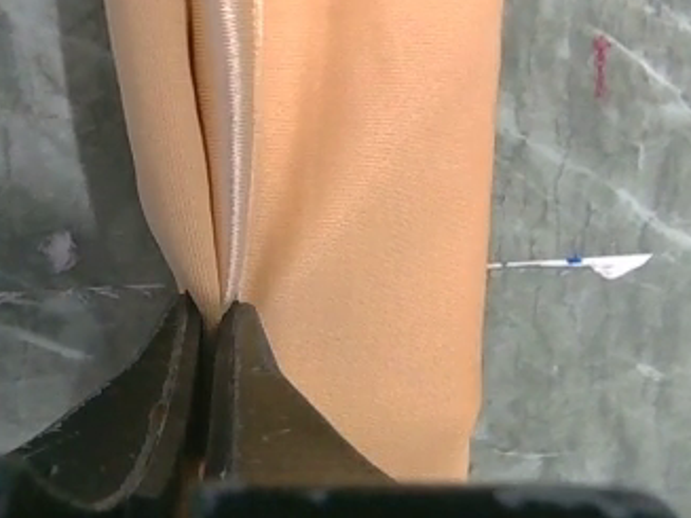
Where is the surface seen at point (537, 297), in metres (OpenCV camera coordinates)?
(0.046, 0.009, 0.208)

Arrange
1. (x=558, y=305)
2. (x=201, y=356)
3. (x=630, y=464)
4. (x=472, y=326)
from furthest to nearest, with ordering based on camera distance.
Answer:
(x=630, y=464) → (x=558, y=305) → (x=472, y=326) → (x=201, y=356)

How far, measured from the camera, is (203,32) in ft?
0.427

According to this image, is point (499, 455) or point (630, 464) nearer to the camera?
point (499, 455)

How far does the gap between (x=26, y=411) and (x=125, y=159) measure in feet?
0.169

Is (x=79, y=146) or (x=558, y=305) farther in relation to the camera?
(x=558, y=305)

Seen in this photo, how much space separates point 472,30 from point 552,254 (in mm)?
69

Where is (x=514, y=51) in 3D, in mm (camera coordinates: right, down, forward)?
(37, -46, 187)

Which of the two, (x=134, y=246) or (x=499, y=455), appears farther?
(x=499, y=455)

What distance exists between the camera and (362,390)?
16.7cm

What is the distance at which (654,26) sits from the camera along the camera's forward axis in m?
0.205

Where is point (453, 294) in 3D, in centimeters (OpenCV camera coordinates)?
(2.1, 0.7, 17.2)

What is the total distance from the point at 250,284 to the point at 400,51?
51mm

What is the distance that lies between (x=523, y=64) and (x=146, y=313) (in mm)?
100

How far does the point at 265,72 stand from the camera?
0.142 meters

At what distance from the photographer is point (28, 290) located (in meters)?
0.148

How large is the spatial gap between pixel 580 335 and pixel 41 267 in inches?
5.35

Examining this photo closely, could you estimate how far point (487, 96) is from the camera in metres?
0.166

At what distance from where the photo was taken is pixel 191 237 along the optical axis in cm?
13.5

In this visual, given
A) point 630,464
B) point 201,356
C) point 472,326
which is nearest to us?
point 201,356

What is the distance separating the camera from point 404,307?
16.6 cm

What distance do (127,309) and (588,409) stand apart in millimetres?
129

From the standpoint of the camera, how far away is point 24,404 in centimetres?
15.3
